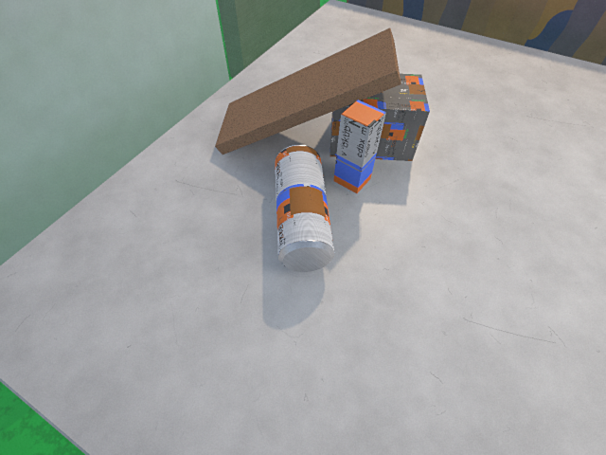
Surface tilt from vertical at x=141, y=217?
90 deg
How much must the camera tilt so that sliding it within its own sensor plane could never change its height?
36 deg
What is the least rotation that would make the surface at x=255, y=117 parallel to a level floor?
28 deg
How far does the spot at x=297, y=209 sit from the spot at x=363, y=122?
104 mm
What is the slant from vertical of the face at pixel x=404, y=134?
0 deg
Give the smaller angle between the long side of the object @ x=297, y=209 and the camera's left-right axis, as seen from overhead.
86 deg
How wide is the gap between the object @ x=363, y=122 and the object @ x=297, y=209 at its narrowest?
16 mm
